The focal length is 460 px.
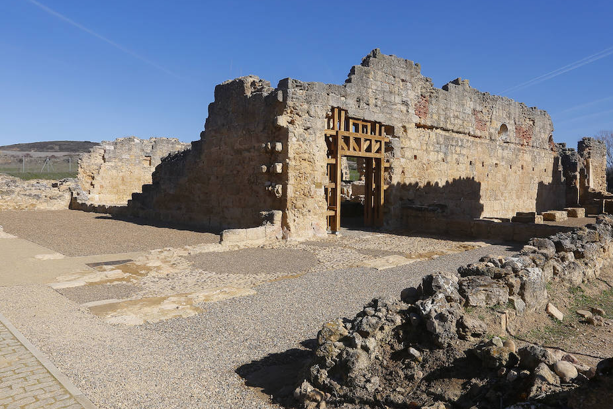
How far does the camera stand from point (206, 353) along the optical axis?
4.96m

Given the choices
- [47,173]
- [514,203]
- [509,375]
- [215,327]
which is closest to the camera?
[509,375]

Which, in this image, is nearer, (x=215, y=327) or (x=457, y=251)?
(x=215, y=327)

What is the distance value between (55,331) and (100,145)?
79.5 ft

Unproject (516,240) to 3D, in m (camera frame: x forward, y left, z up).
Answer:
(12.99, -5.91, -1.01)

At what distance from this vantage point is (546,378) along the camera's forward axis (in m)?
3.08

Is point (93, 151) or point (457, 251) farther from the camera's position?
point (93, 151)

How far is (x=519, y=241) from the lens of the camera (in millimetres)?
12868

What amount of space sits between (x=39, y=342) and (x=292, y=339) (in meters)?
2.75

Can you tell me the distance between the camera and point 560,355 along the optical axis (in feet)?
11.7

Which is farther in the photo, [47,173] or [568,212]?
[47,173]

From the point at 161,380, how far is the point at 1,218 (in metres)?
18.3

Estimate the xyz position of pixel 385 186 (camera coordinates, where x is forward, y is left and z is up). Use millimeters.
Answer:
(15874, -2725, 610)

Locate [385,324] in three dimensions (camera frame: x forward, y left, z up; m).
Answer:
(4.47, -0.76, -1.16)

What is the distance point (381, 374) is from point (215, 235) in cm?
1037

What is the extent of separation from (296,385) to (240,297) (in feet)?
10.1

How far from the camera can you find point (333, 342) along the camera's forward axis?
4371 mm

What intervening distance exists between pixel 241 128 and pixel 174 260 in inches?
227

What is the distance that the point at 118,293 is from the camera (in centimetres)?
727

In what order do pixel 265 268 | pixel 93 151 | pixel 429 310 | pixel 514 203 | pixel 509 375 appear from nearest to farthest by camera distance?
pixel 509 375 → pixel 429 310 → pixel 265 268 → pixel 514 203 → pixel 93 151

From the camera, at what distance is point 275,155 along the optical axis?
518 inches

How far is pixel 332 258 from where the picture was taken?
1041 cm

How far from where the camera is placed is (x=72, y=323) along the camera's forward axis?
227 inches
